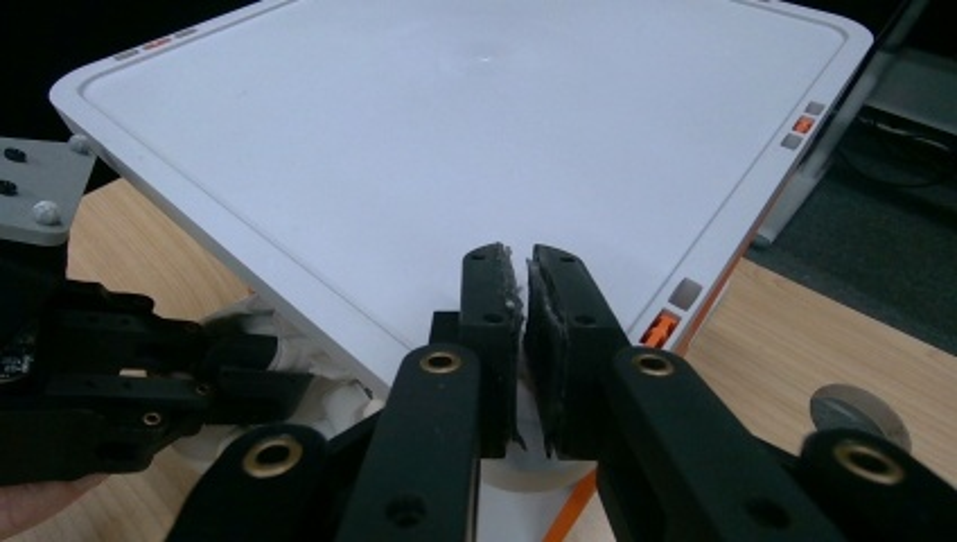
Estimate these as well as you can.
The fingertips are 0.175 metres off the table.
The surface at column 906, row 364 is 0.000 metres above the table.
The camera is 0.264 metres above the table.
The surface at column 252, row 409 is 0.077 metres above the table.
